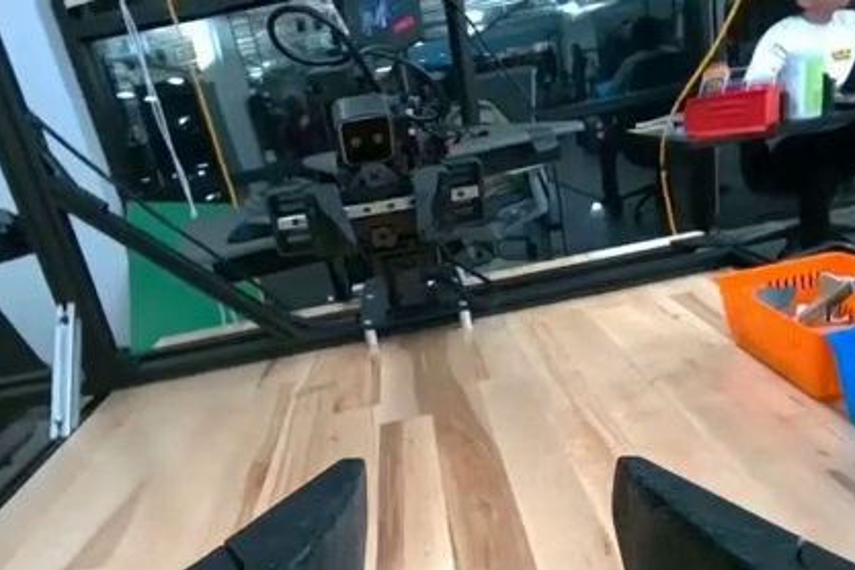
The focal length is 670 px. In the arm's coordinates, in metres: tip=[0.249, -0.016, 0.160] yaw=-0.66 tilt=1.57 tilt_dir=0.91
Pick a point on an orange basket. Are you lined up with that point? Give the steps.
Orange basket: pixel (790, 347)
Going straight down, the gripper lands: below the image
Gap right in the image ≈ 0.216 m
Gap up in the image ≈ 0.348 m
Image right, in the arm's axes = (cos(yaw), sin(yaw)) = (cos(-0.66), sin(-0.66)) = (0.790, -0.613)
Image up, in the arm's axes = (-sin(yaw), cos(yaw)) = (0.613, 0.790)
Move = gap right · image right + gap up · image up = 0.216 · (0.790, -0.613) + 0.348 · (0.613, 0.790) = (0.384, 0.143) m
Goal = tip + move = (0.249, -0.016) + (0.384, 0.143) = (0.633, 0.127) m
Distance to move = √(0.384² + 0.143²) = 0.410 m
Lined up (within 0.02 m)? 0.410 ≥ 0.02, so no
